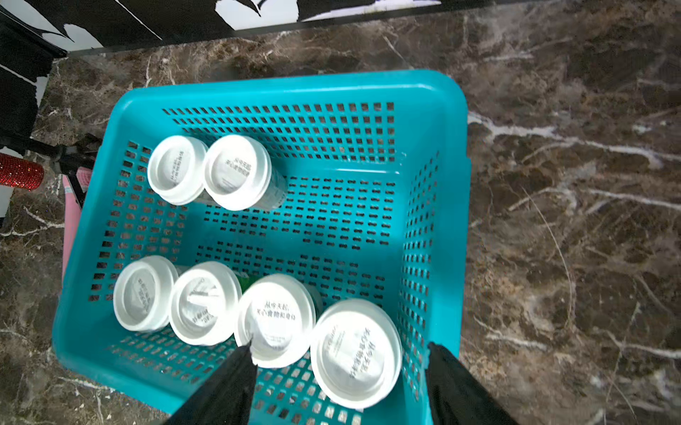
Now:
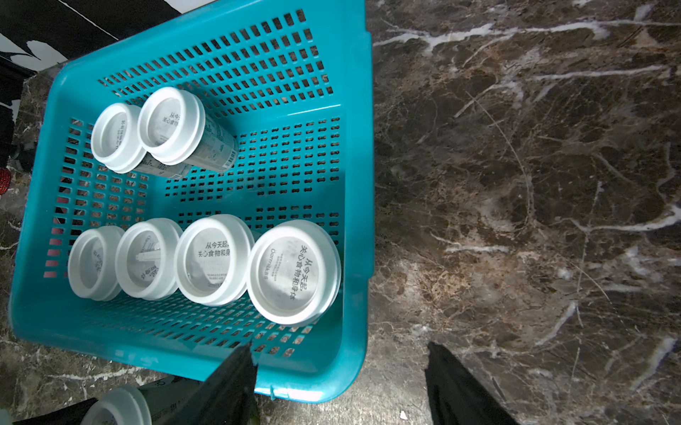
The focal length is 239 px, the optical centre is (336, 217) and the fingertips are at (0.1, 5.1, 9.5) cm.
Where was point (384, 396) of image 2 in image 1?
out of view
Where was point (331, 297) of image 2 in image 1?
[391, 386]
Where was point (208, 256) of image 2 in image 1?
[266, 315]
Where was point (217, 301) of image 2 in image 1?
[274, 365]
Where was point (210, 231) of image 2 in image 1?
[273, 293]
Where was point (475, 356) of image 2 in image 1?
out of view
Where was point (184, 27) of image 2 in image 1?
[270, 90]
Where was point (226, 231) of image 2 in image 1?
[291, 298]
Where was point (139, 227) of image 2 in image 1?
[196, 271]
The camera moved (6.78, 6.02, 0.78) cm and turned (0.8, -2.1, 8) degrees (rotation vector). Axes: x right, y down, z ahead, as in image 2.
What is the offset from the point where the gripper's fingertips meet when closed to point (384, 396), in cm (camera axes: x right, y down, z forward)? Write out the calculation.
In image 1: out of view, so can't triangulate
Estimated depth ≈ 21.3 cm
Right of the camera ≈ 4.2 cm
Down from the camera ≈ 14.9 cm
From the fingertips = (right, down, depth) − fingertips = (4.2, 14.9, 21.3) − (0.1, 5.1, 9.5) = (4.1, 9.8, 11.8) cm
Is that point where the fingertips would close? no
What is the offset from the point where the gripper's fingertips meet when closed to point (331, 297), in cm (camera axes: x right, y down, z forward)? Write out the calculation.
In image 1: (391, 386)
Lens distortion: small
Corrected for the turn = (391, 386) rotated by (-0.8, 2.1, -8) degrees = (425, 383)
Parallax in x = 425 − 331 = 94 px
Pixels from centre = 425 − 336 = 89 px
Depth = (focal length × move right − pixels from centre × move ahead) ÷ parallax = (239 × 6.78 − 89 × 0.78) ÷ 94 = (1620.42 − 69.42) ÷ 94 = 1551 ÷ 94 = 16.5 cm
Right of the camera ≈ -0.4 cm
Down from the camera ≈ 5.1 cm
From the fingertips = (right, down, depth) − fingertips = (-0.4, 5.1, 16.5) − (0.1, 5.1, 9.5) = (-0.5, 0.0, 7.0) cm
Is that point where the fingertips would close? no
